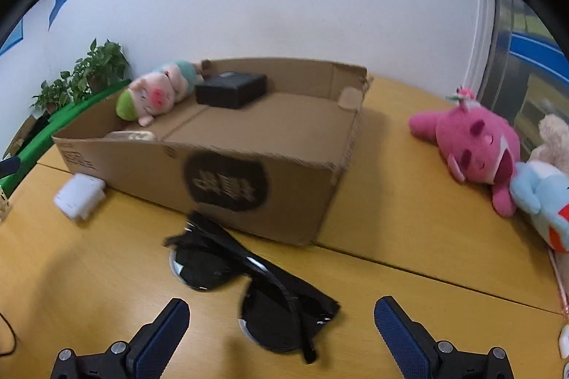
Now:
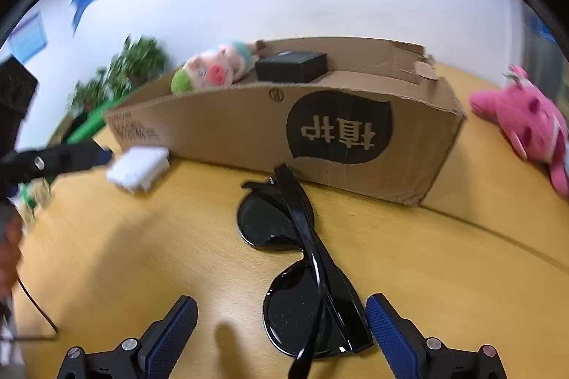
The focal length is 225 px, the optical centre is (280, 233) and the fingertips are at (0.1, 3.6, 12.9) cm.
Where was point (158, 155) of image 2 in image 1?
[95, 188]
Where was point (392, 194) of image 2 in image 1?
[282, 237]
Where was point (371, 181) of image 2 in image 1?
[261, 226]
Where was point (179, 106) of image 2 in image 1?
[105, 147]
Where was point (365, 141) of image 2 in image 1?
[245, 194]
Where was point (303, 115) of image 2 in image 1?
[193, 170]
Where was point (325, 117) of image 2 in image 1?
[208, 172]
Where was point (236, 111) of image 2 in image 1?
[142, 162]
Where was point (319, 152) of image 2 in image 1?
[213, 200]
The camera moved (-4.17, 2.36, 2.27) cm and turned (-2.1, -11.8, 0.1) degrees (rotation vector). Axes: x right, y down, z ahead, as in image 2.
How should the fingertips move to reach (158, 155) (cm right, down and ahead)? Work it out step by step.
Same point in image 1: (95, 188)
Lens distortion: large, but it mostly cancels out here
With the camera's turn undone = (95, 188) rotated by (2.1, 11.8, -0.1) degrees = (161, 186)
Parallax in y = 186 − 155 = 31 px
Pixels from centre = 186 − 233 = -47 px
Depth = (focal length × move down − pixels from centre × move ahead) ÷ parallax = (225 × 2.36 − (-47) × 2.27) ÷ 31 = (531 − (-106.69)) ÷ 31 = 637.69 ÷ 31 = 20.6 cm
Right of the camera ≈ -13.1 cm
Down from the camera ≈ -8.3 cm
Offset = (right, down, depth) − fingertips = (-13.1, -8.3, 20.6) − (0.1, 3.6, 12.9) = (-13.2, -11.9, 7.7) cm
Would closing now pinch that exact spot? no
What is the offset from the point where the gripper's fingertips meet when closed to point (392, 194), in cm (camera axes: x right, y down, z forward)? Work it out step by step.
Same point in image 1: (282, 237)
Lens distortion: too large to triangulate
Estimated depth ≈ 14.0 cm
Right of the camera ≈ 7.7 cm
Down from the camera ≈ -2.7 cm
Offset = (right, down, depth) − fingertips = (7.7, -2.7, 14.0) − (0.1, 3.6, 12.9) = (7.6, -6.3, 1.1) cm
Would closing now pinch that exact spot? no
